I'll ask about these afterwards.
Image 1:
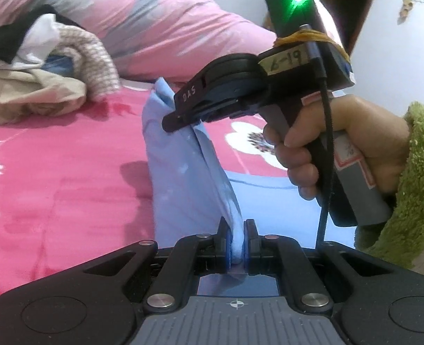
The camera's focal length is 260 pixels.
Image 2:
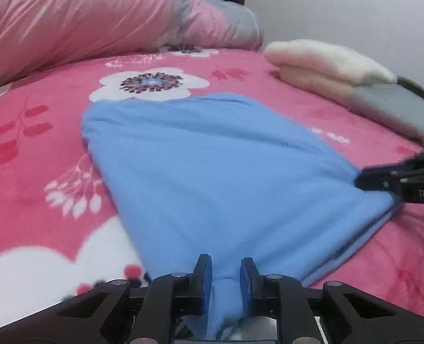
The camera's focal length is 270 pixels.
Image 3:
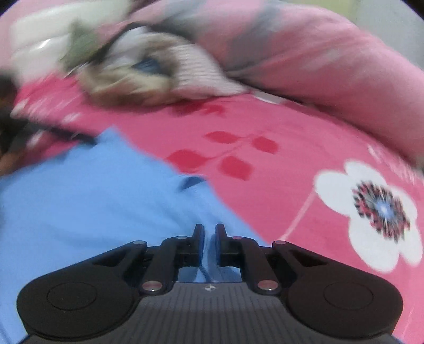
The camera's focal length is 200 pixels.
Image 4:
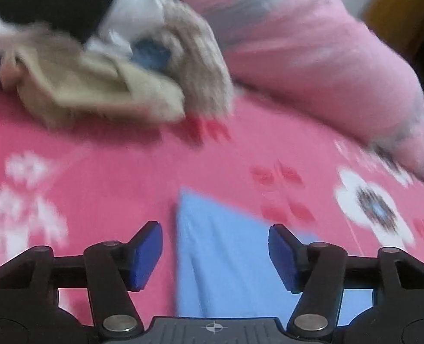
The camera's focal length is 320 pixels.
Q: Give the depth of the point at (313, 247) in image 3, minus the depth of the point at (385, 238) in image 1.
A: 0.031 metres
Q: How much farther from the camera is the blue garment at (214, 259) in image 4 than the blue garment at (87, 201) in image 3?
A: 0.093 metres
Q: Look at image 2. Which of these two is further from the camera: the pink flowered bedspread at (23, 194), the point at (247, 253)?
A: the pink flowered bedspread at (23, 194)
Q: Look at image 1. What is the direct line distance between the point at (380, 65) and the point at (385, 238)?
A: 2.090 metres
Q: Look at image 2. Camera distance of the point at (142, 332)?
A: 0.061 metres
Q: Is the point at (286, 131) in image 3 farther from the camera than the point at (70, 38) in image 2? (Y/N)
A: N
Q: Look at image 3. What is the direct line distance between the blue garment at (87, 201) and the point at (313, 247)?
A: 0.249 metres
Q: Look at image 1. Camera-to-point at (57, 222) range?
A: 0.225 metres
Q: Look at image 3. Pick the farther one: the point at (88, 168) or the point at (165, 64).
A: the point at (165, 64)
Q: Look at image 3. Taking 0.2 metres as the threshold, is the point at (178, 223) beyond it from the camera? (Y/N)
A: N
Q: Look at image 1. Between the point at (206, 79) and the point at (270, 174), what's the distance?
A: 0.368 metres
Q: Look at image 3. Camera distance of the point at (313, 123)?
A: 0.403 metres
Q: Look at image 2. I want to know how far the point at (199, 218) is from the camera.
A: 0.183 metres
